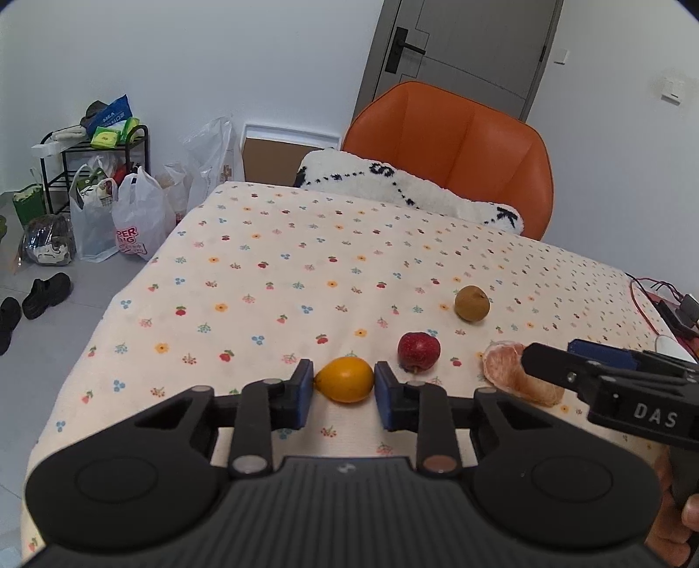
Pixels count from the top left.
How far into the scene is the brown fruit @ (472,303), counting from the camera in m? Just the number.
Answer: 0.226
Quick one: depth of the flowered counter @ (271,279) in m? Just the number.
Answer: 0.220
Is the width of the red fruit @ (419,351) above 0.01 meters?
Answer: yes
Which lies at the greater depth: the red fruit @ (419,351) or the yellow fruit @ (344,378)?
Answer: red fruit
